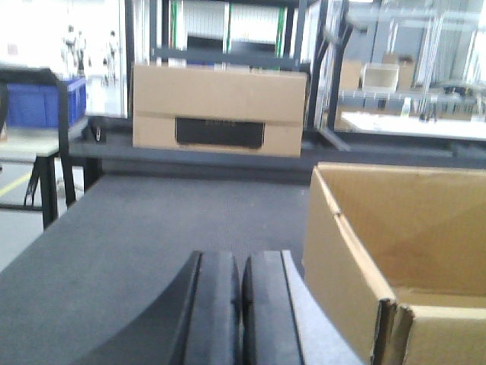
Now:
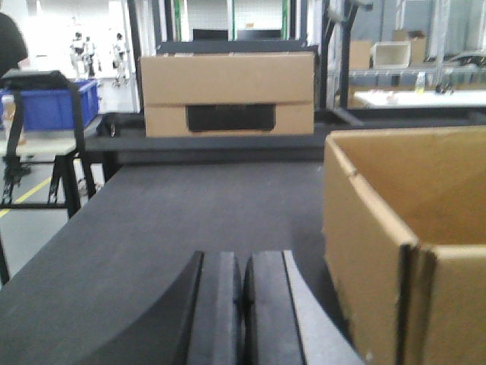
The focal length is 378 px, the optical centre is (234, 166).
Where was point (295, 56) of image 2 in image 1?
[288, 78]
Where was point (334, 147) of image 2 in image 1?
[321, 180]
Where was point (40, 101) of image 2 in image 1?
[26, 98]
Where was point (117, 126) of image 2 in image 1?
[103, 130]
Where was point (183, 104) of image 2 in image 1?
[173, 116]
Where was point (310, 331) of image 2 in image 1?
on the gripper
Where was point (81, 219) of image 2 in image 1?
[58, 230]
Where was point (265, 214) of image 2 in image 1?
[247, 236]
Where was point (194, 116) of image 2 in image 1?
[183, 128]
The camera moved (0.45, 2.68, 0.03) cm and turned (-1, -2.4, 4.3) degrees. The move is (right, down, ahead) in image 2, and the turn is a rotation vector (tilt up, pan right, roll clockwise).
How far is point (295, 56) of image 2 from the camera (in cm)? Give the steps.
Same point in image 1: (288, 78)
Lens distortion: small
With the camera's turn undone = (288, 78) rotated by (1, 2.4, -4.3) degrees = (297, 66)
Disparity in y = 66 - 56 = 10 px
Pixels from centre = 66 - 166 = -100 px
Depth = (focal length * move down - pixels from centre * move ahead) / disparity = (378 * 2.68 - (-100) * 0.03) / 10 = (1013.04 - (-3)) / 10 = 1016.04 / 10 = 101.6 cm
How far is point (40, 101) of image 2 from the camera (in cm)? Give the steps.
Same point in image 1: (26, 98)
Lens distortion: small
With the camera's turn undone = (26, 98) rotated by (1, 2.4, -4.3) degrees = (41, 108)
Disparity in y = 108 - 101 = 7 px, too small to triangulate
Depth by eye ≈ 144.3 cm
